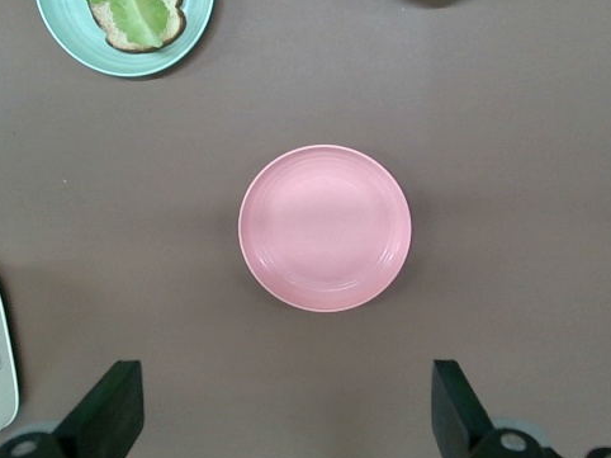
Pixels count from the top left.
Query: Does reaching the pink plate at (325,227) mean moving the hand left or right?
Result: Right, judging by the image.
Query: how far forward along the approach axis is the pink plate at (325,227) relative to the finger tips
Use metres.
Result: That'd be 0.42m.
